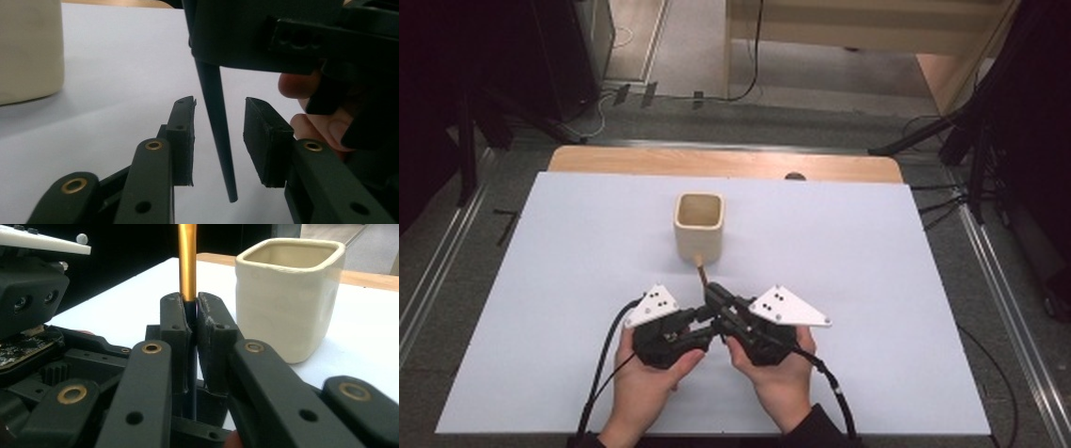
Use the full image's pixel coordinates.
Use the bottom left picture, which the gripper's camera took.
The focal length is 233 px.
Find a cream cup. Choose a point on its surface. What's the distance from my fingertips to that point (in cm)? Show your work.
Where the fingertips would meet: at (190, 333), depth ≈ 11.2 cm
Cream cup: at (288, 299), depth ≈ 19.9 cm
Ahead = object depth − fingertip depth = 19.9 − 11.2 = 8.7 cm
Right of the fingertips ≈ 9.1 cm
Down from the fingertips ≈ -2.4 cm
Distance = √(ahead² + right² + down²) = √(8.7² + 9.1² + (-2.4)²) = 12.8 cm
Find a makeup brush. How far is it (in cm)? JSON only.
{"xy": [187, 244], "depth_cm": 9.3}
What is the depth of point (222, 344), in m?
0.082
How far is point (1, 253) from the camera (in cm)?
10.7
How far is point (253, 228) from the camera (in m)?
1.384
